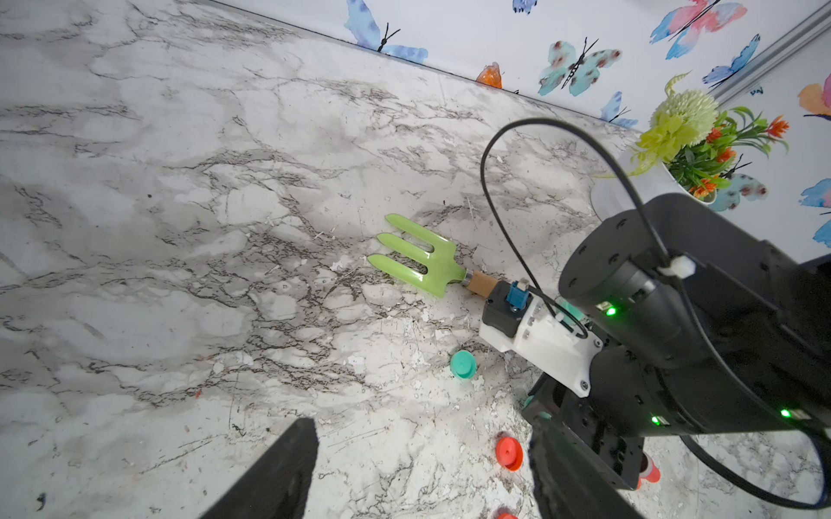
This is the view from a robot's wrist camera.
After a quarter turn clockwise of the image, which of the green hand fork at pixel 446,273 or the red cap at pixel 509,449 lies closer to the left edge?
Answer:
The red cap.
If you rotated this photo by 180 degrees, would the red cap at pixel 509,449 be the lower of the two, compared with the green hand fork at pixel 446,273?
Answer:
No.
From the camera's view, if the gripper moved a little leftward, would the space between it and the red cap at pixel 509,449 get larger or smaller?
Answer:
Larger.
